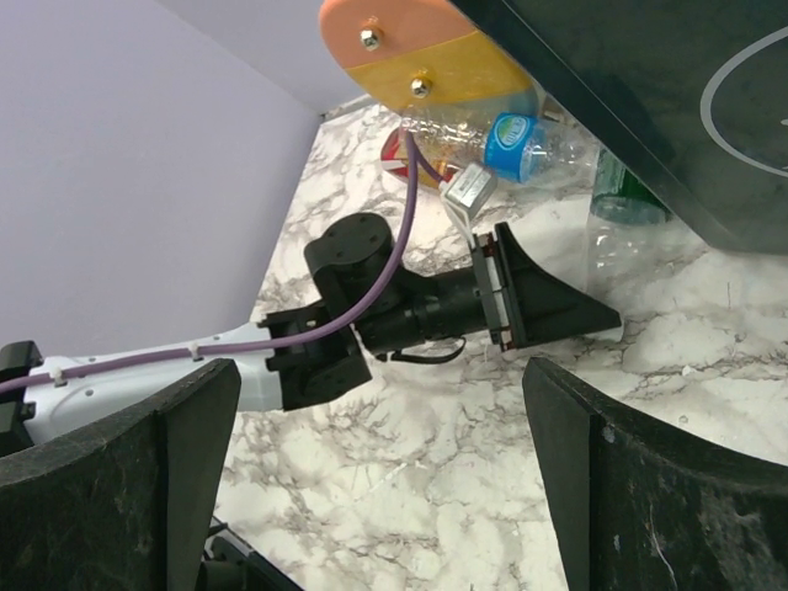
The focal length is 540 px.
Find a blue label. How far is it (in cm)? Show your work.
Location: (512, 126)
Edge pixels: (501, 176), (515, 115)
Size in pixels = √((515 - 501)² + (176 - 115)²) = 63 px
Real size ≈ 5.9 cm
Distance = focal length · real size / size in pixels = 540 · 5.9 / 63 = 50.6 cm
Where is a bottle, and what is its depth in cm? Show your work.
Location: (628, 216)
Edge pixels: (588, 225), (664, 238)
Size in pixels = √((664 - 588)² + (238 - 225)²) = 77 px
Real size ≈ 6.5 cm
Distance = focal length · real size / size in pixels = 540 · 6.5 / 77 = 45.6 cm
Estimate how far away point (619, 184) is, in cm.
42.6
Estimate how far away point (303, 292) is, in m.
0.847
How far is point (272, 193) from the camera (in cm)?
101.7
